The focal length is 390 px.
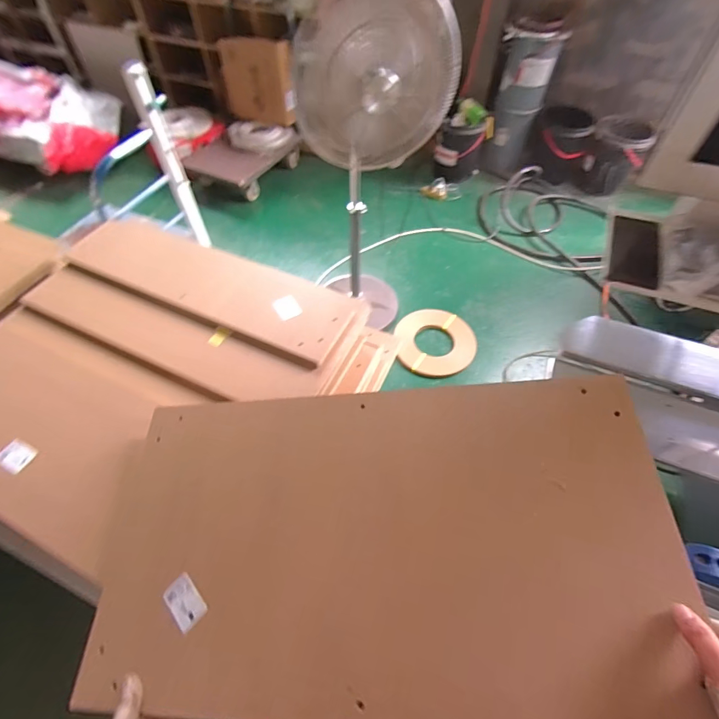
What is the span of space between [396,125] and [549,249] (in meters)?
1.350

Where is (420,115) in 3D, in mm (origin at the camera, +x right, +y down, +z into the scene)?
(191, -762, 1218)

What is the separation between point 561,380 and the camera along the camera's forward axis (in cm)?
57.2

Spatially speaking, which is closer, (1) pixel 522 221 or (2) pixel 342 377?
(2) pixel 342 377

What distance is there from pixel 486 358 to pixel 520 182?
4.156 ft

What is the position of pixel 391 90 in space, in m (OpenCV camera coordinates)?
(0.090, -0.767, 1.110)

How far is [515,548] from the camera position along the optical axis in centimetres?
51.5

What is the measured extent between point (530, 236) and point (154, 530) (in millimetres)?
2327

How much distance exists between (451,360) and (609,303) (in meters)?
0.862

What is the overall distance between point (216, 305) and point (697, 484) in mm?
1282

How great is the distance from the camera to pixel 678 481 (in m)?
1.052

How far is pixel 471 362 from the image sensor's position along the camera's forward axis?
73.40 inches

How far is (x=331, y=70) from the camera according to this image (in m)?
1.157

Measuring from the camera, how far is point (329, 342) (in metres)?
0.837

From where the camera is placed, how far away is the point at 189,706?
46.6 cm

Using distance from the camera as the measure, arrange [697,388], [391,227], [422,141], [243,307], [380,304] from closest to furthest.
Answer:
[697,388]
[243,307]
[422,141]
[380,304]
[391,227]

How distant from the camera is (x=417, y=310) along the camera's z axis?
1878 millimetres

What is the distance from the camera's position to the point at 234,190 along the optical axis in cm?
236.1

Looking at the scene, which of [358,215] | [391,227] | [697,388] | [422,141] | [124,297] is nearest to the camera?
[697,388]

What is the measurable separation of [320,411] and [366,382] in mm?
403

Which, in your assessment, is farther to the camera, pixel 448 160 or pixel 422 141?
pixel 448 160

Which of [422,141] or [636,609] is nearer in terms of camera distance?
[636,609]

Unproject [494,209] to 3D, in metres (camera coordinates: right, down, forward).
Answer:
(0.815, -0.904, 2.349)
